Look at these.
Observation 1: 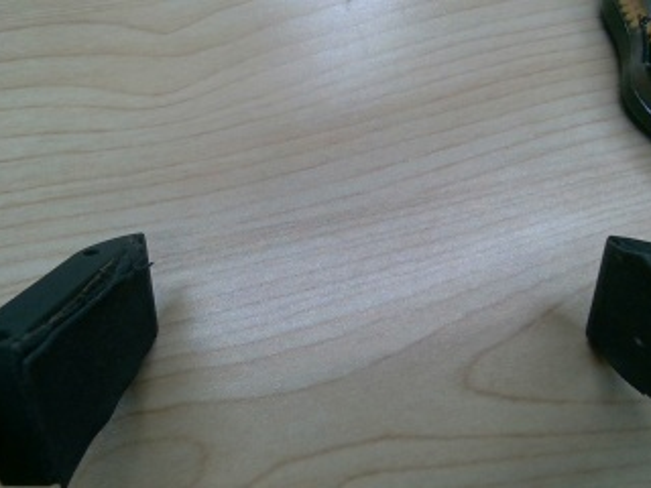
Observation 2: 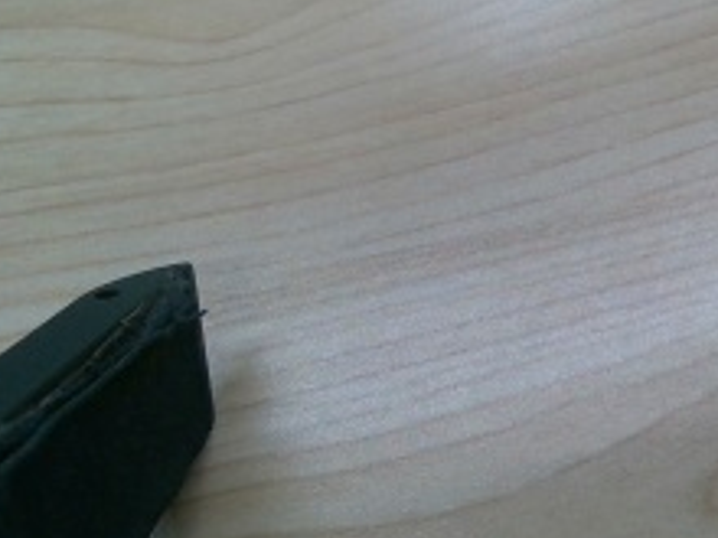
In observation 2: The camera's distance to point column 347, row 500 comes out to 3.7 inches.
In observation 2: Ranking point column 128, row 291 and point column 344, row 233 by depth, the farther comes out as point column 344, row 233.
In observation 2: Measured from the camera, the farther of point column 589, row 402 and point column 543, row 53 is point column 543, row 53.
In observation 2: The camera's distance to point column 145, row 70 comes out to 5.1 inches.
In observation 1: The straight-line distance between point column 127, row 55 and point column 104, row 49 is 0.3 inches.
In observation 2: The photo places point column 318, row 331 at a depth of 4.1 inches.
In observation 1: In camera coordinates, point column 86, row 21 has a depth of 5.4 inches.
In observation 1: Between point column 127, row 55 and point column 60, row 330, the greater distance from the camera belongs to point column 127, row 55.
